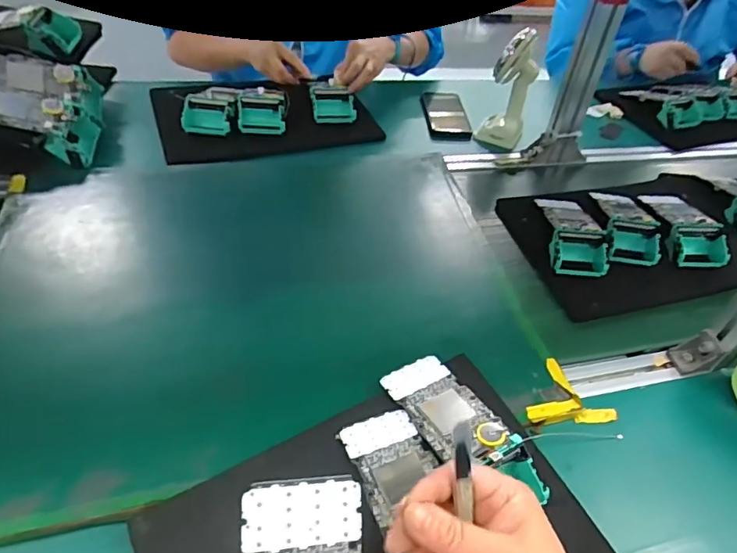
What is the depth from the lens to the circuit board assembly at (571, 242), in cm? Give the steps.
Opposite edges: (565, 200), (585, 276)
Real size parallel to the image plane ≈ 11.2 cm
Apparent size = √((585 − 565)² + (276 − 200)²) = 79 px
Focal length ≈ 500 px
Depth = focal length × real size / apparent size = 500 × 11.2 / 79 = 70.9 cm
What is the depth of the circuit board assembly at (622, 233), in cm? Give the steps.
Opposite edges: (625, 196), (625, 264)
Real size parallel to the image plane ≈ 9.8 cm
Apparent size = 264 − 196 = 68 px
Depth = focal length × real size / apparent size = 500 × 9.8 / 68 = 72.1 cm
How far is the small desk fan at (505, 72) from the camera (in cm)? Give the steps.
Opposite edges: (530, 27), (493, 147)
Real size parallel to the image plane ≈ 21.3 cm
Apparent size = √((530 − 493)² + (147 − 27)²) = 126 px
Depth = focal length × real size / apparent size = 500 × 21.3 / 126 = 84.5 cm
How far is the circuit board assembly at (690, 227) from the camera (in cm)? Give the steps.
Opposite edges: (637, 197), (727, 264)
Real size parallel to the image plane ≈ 16.6 cm
Apparent size = √((727 − 637)² + (264 − 197)²) = 112 px
Depth = focal length × real size / apparent size = 500 × 16.6 / 112 = 74.1 cm
